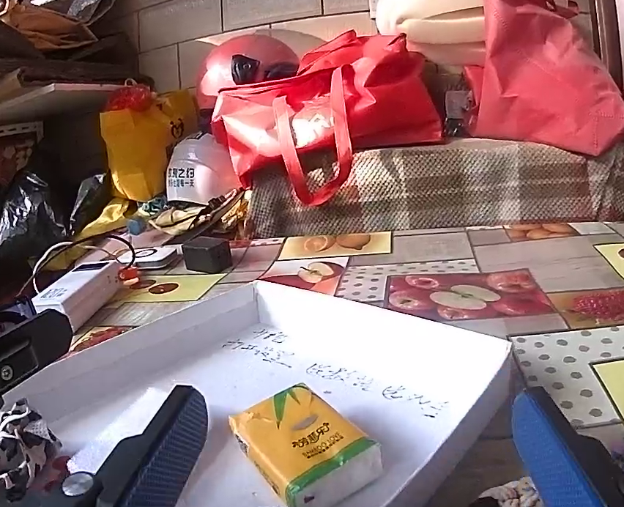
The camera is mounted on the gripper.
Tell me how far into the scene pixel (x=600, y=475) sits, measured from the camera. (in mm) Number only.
68
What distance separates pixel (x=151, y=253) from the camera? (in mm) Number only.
659
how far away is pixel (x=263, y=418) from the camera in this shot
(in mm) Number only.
231
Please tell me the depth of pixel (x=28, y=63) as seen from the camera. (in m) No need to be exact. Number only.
0.74
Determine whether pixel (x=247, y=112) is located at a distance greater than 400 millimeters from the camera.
Yes
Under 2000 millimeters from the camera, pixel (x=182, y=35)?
Yes
